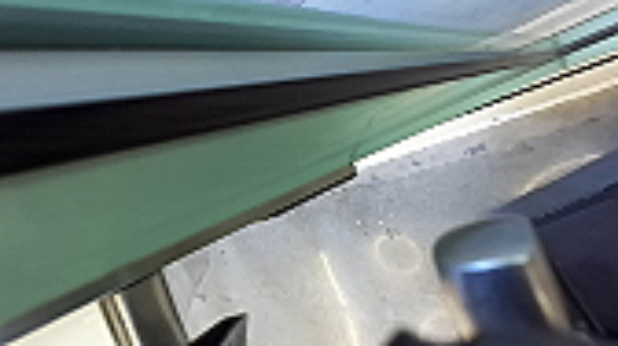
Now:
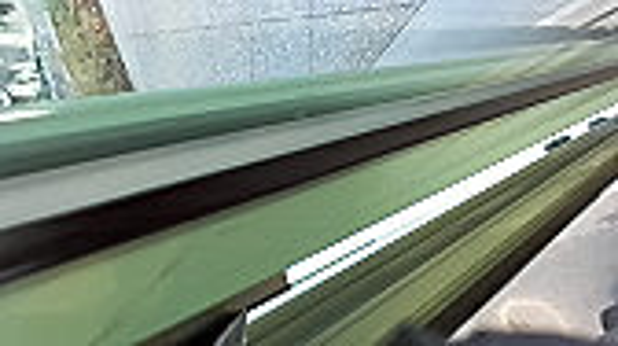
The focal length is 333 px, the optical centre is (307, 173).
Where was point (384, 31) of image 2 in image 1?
out of view
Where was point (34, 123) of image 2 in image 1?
out of view
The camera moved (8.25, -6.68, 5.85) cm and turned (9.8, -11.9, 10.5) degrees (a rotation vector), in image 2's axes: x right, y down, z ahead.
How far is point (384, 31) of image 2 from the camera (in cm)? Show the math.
Match in image 1: out of view, so can't triangulate
Estimated depth ≈ 110.7 cm
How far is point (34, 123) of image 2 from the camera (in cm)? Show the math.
Match in image 1: out of view, so can't triangulate
Estimated depth ≈ 16.3 cm
